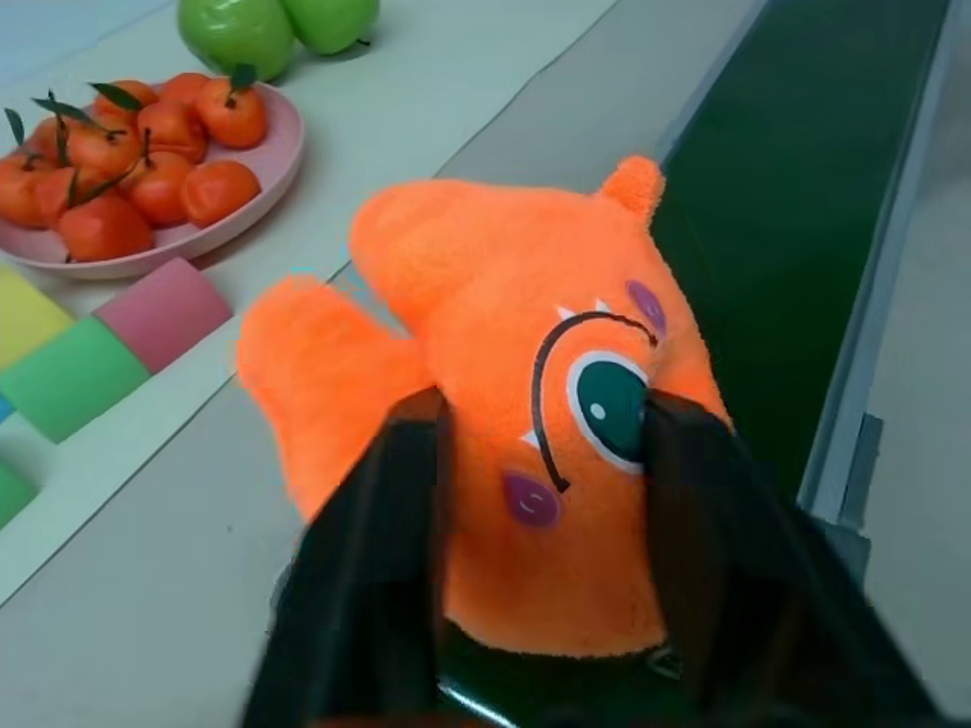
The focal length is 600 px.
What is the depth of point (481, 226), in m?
0.122
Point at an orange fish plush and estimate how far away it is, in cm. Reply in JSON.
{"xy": [540, 307], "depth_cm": 10.2}
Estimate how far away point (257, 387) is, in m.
0.133
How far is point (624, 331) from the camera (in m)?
0.101
